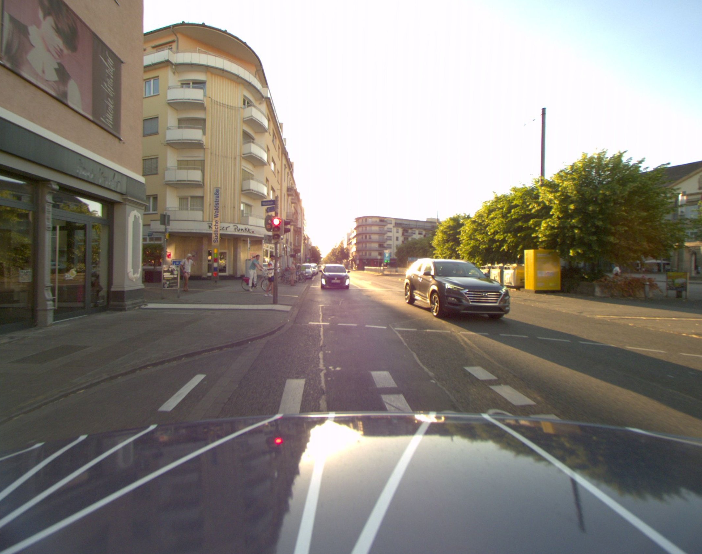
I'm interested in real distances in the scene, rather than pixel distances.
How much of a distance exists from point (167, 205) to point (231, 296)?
46.0 ft

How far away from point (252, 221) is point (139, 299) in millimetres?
16904

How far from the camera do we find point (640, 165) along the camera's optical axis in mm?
14176

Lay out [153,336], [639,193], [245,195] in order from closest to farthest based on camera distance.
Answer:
[153,336]
[639,193]
[245,195]

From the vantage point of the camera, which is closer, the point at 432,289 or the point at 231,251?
the point at 432,289

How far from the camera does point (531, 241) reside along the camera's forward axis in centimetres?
1887

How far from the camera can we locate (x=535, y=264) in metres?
17.2

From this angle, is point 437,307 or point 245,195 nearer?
point 437,307

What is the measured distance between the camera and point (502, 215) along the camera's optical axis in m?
21.3

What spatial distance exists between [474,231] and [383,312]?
19.3 m

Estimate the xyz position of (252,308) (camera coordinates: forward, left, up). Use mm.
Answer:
(10357, 3531, -1087)

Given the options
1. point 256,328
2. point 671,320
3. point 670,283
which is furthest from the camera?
point 670,283

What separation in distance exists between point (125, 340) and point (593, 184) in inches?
796

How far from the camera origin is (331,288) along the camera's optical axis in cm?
1904

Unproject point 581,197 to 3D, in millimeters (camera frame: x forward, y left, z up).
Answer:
(15189, -11171, 3914)

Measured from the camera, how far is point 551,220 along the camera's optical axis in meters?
16.9

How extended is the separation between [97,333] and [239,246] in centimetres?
1934

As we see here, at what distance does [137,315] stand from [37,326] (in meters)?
2.41

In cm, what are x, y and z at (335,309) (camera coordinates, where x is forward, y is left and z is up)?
(1032, 59, -112)

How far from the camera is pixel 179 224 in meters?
20.3

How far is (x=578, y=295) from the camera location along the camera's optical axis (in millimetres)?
16544

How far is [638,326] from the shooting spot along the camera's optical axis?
376 inches

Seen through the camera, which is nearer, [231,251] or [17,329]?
[17,329]
